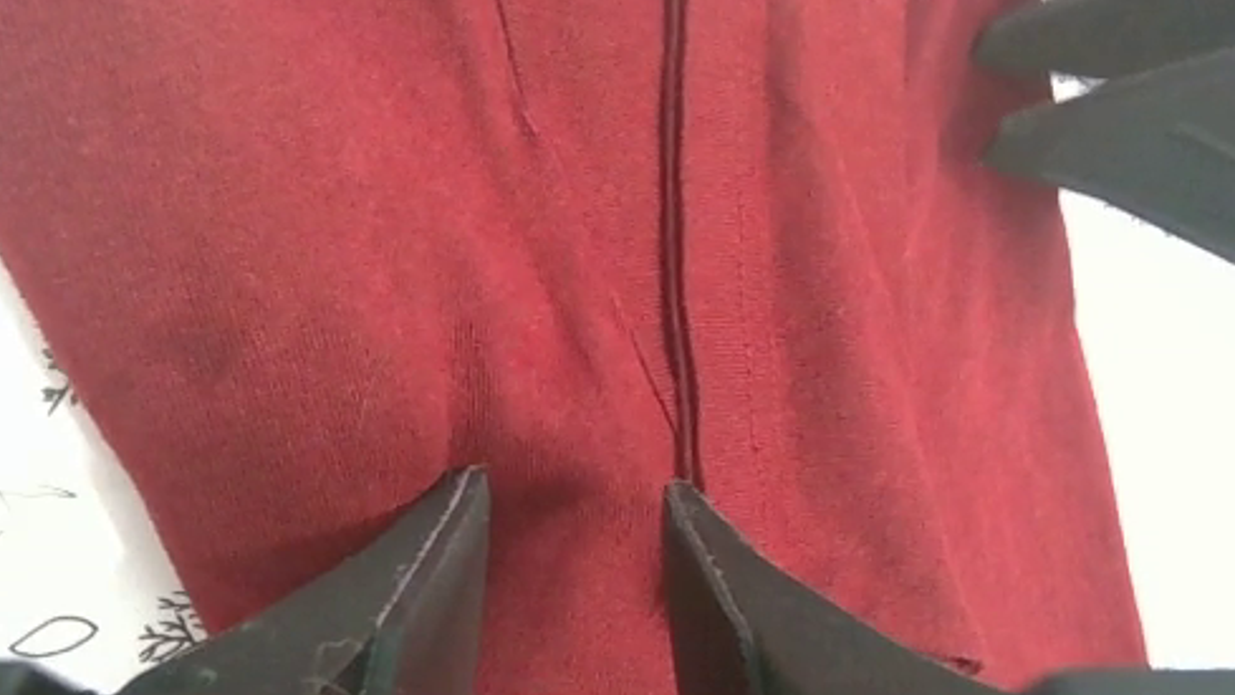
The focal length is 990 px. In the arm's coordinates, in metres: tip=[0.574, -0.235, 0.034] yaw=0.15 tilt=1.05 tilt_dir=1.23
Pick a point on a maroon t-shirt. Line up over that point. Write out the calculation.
Maroon t-shirt: pixel (544, 142)
Going straight down, the gripper lands at: (552, 496)
Offset right in the image ~ 0.000 m
Offset up in the image ~ 0.055 m
Image right, in the arm's axes = (cos(yaw), sin(yaw)) = (cos(0.15), sin(0.15)) = (0.989, 0.149)
Image up, in the arm's axes = (-sin(yaw), cos(yaw)) = (-0.149, 0.989)
Move = offset right * image right + offset up * image up = 0.000 * (0.989, 0.149) + 0.055 * (-0.149, 0.989) = (-0.008, 0.054) m
New position = tip + move = (0.574, -0.235) + (-0.008, 0.054) = (0.566, -0.181) m
Length of the move = sqrt((-0.008)**2 + 0.054**2) = 0.055 m
Already lined up (within 0.02 m)? 0.055 >= 0.02, so no
